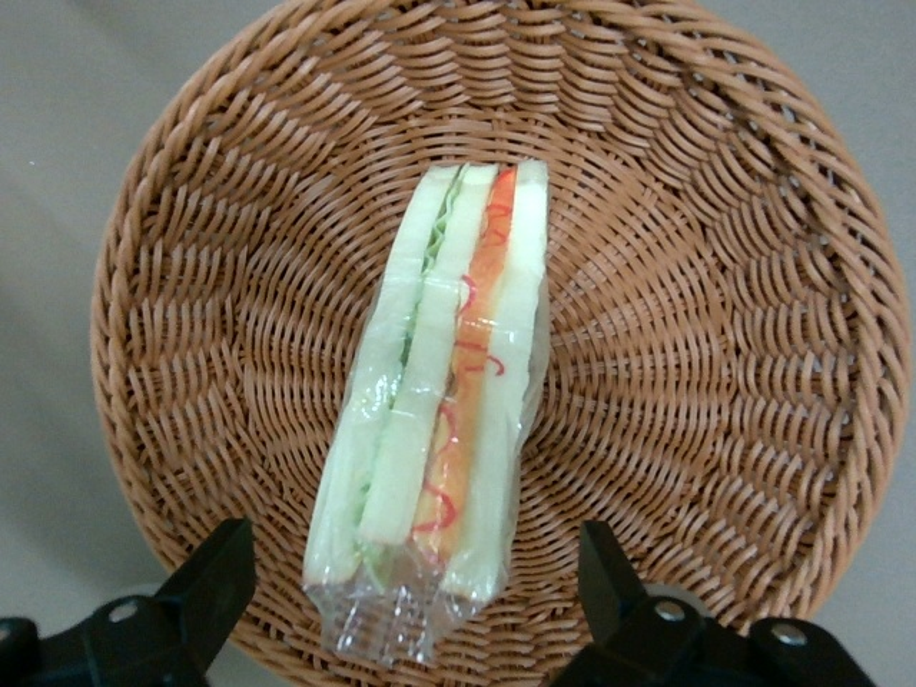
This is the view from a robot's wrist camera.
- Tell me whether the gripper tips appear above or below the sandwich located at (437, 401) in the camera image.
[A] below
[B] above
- A
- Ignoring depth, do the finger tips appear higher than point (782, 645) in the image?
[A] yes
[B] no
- A
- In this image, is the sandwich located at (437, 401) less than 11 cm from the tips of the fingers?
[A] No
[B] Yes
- B
